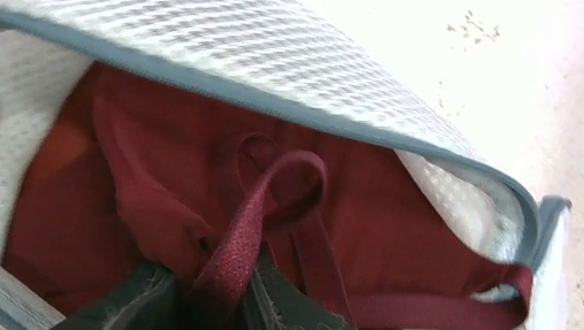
closer one (the spot at (302, 240), the spot at (113, 307)):
The spot at (113, 307)
closer one (the spot at (161, 7), the spot at (551, 51)):
The spot at (161, 7)
closer one (the spot at (488, 41), the spot at (168, 28)):
The spot at (168, 28)
the spot at (536, 193) distance from lens:
325 millimeters
distance the spot at (551, 51) to the spot at (536, 193):
93 millimeters
